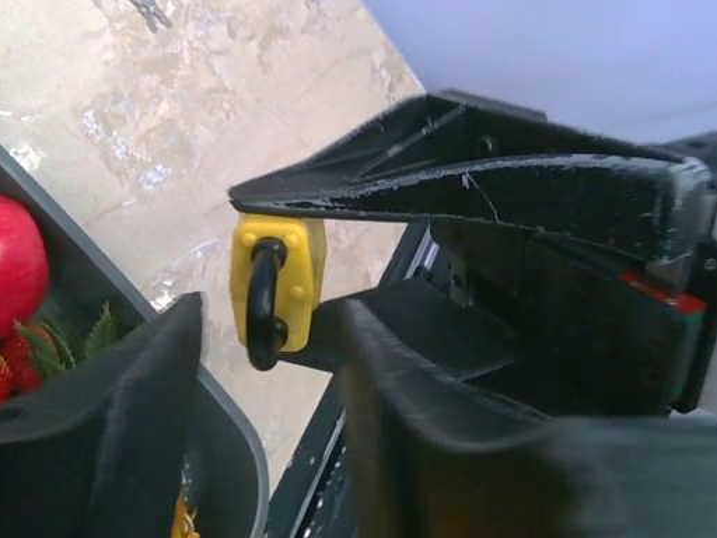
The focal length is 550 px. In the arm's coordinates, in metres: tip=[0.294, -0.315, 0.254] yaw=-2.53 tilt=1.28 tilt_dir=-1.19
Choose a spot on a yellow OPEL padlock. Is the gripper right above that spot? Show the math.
Yellow OPEL padlock: pixel (279, 254)
Going straight down, the gripper lands at: (268, 307)
Error right in the picture ≈ 0.006 m
Error up in the picture ≈ 0.018 m
Picture right, in the arm's axes = (cos(yaw), sin(yaw)) = (cos(-2.53), sin(-2.53)) = (-0.819, -0.574)
Picture up, in the arm's axes = (-sin(yaw), cos(yaw)) = (0.574, -0.819)
Move = error right × picture right + error up × picture up = 0.006 × (-0.819, -0.574) + 0.018 × (0.574, -0.819) = (0.005, -0.018) m
Target = tip + move = (0.294, -0.315) + (0.005, -0.018) = (0.299, -0.333) m
Length of the move = √(0.005² + (-0.018)²) = 0.019 m
Lined up (within 0.02 m)? 0.019 < 0.02, so yes
